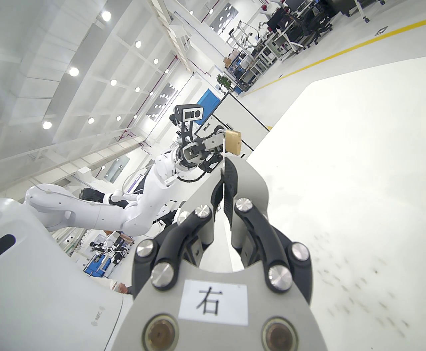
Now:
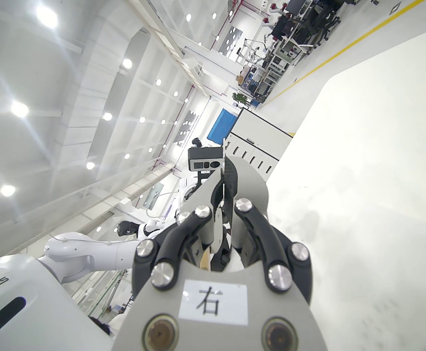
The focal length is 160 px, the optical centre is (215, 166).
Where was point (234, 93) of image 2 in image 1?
[219, 75]
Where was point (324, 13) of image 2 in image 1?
[320, 16]
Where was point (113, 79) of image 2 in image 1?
[87, 30]
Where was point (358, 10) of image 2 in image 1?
[350, 23]
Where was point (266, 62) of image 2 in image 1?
[256, 51]
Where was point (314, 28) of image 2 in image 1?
[307, 29]
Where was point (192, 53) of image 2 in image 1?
[182, 21]
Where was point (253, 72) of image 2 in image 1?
[242, 58]
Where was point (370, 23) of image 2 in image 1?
[355, 39]
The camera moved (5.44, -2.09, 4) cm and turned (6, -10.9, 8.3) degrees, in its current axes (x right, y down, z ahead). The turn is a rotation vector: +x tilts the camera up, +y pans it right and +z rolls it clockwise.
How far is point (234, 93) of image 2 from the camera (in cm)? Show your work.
Same point in image 1: (219, 75)
Lens distortion: small
Without the rotation = (219, 75) rotated by (-6, 10.9, -8.3) degrees = (237, 93)
Disparity in x = 237 − 234 = 3 px, too small to triangulate
Estimated depth ≈ 599.9 cm
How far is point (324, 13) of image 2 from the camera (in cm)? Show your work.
Same point in image 1: (320, 16)
Lens distortion: too large to triangulate
Estimated depth ≈ 321.8 cm
